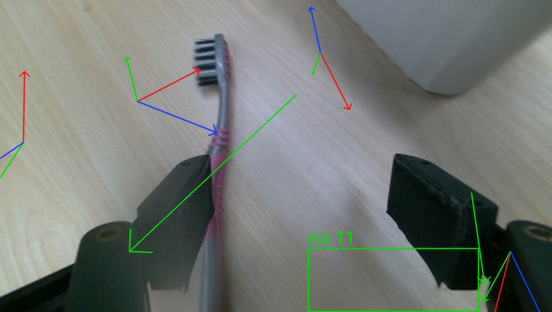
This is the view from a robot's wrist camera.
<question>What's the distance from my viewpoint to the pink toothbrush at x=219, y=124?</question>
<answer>14 cm</answer>
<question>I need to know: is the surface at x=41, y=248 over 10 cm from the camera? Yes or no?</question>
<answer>Yes</answer>
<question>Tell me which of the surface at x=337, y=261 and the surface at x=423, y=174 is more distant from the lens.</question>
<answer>The surface at x=337, y=261</answer>
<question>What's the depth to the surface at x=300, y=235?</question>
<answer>13 cm</answer>
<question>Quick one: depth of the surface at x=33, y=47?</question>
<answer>17 cm</answer>
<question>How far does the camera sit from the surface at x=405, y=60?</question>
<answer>14 cm</answer>
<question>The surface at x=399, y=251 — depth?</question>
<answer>13 cm</answer>
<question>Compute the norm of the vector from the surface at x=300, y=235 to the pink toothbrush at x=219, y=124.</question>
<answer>7 cm</answer>
